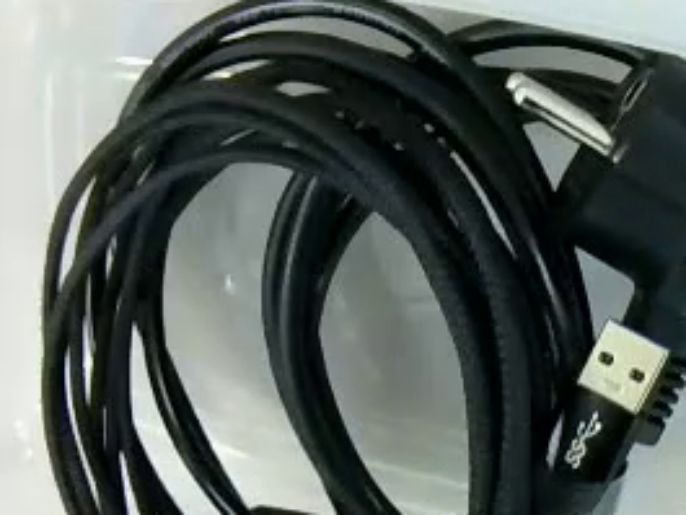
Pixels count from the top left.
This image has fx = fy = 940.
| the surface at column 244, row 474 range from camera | 29.5 centimeters |
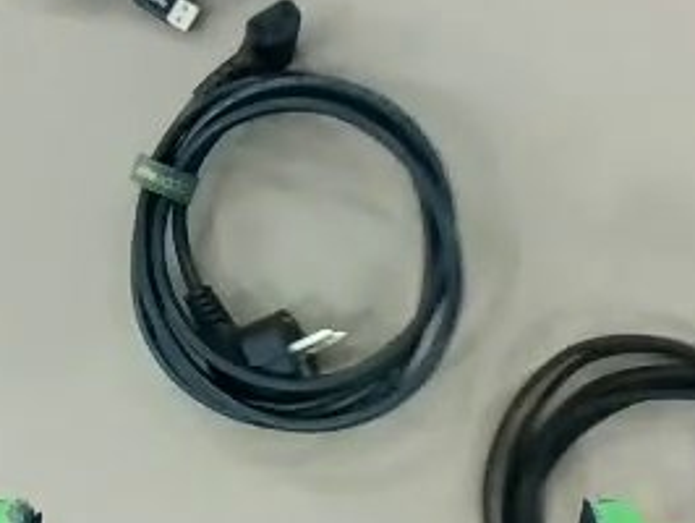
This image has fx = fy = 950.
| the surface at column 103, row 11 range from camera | 43.5 centimeters |
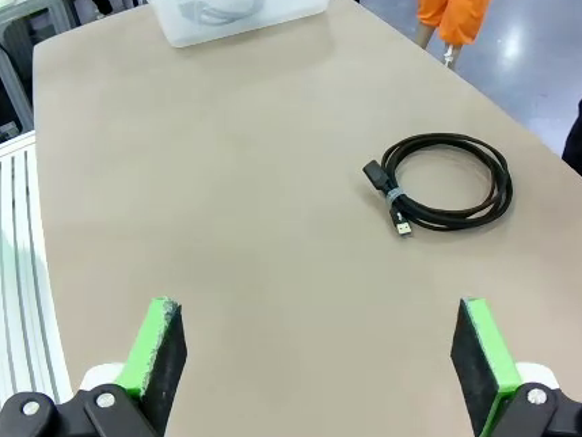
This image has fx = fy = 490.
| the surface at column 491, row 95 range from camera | 208.5 centimeters |
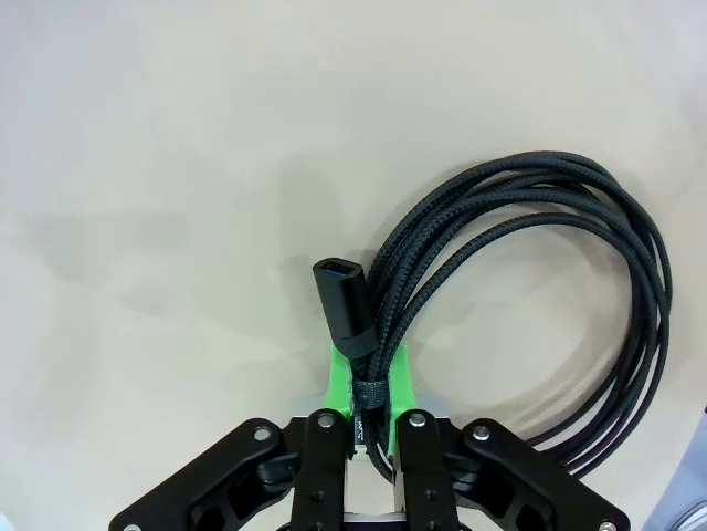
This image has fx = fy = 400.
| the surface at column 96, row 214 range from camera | 13.9 centimeters |
